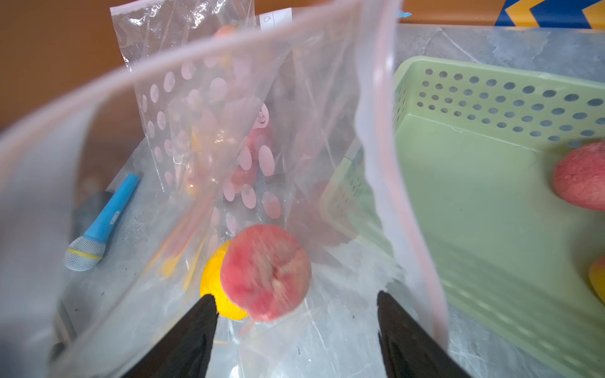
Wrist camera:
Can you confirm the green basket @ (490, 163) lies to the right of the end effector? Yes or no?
Yes.
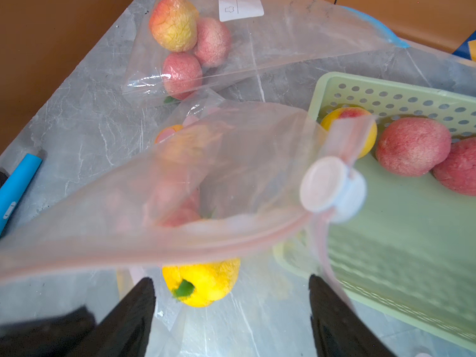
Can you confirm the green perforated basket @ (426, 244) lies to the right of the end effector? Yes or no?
Yes.
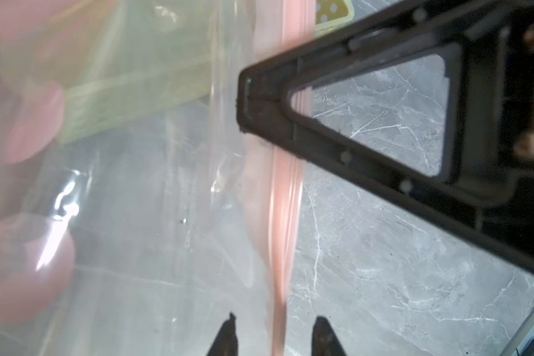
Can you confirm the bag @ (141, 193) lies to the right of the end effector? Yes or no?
No.
